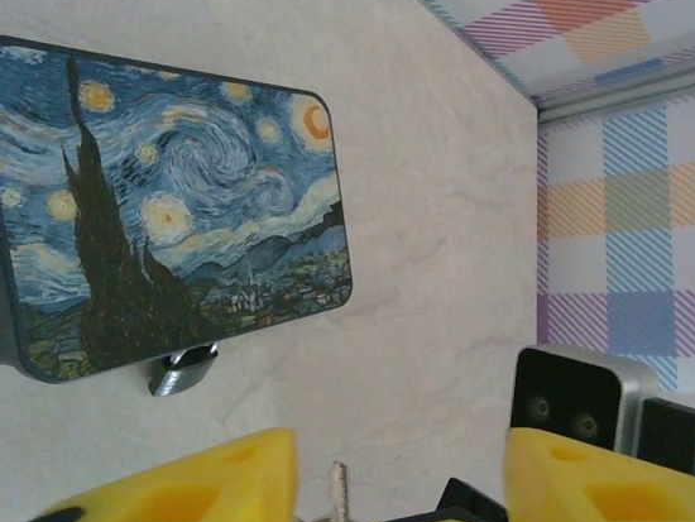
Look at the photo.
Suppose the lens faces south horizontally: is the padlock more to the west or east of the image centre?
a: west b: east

b

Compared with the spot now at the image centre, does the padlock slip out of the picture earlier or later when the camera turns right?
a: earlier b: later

a

